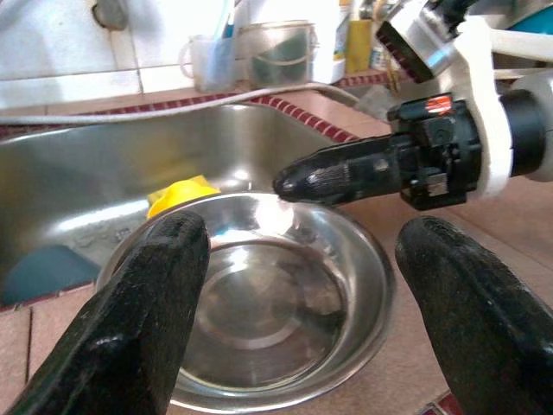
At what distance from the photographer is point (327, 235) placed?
0.744 feet

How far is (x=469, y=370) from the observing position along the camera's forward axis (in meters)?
0.069

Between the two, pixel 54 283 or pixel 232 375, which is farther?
pixel 54 283

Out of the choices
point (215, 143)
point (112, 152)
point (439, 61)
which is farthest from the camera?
point (215, 143)

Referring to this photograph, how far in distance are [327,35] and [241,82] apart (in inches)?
6.37

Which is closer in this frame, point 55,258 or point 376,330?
point 376,330

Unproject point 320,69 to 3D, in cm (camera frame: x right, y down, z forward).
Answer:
(7.0, -23.5, 60.0)

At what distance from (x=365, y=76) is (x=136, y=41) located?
41.9cm

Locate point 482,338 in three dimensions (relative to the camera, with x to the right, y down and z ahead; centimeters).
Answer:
(3.9, 2.5, 6.5)

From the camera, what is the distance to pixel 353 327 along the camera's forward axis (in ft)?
0.591

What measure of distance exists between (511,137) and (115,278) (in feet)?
0.617

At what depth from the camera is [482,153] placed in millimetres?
173

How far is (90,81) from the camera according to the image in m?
0.510

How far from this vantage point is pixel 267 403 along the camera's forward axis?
0.129 metres

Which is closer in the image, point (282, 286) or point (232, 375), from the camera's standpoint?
point (232, 375)

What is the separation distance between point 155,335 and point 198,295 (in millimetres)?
31

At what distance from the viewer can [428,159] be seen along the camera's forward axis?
0.180m

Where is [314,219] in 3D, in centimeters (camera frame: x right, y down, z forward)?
(2.3, 0.9, 23.1)

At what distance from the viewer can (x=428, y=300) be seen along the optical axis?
0.086m

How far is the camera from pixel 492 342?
6.3 cm

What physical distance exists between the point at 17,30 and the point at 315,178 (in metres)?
0.487

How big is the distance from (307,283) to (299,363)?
0.055 meters

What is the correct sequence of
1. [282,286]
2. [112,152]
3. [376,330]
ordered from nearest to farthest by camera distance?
[376,330] → [282,286] → [112,152]
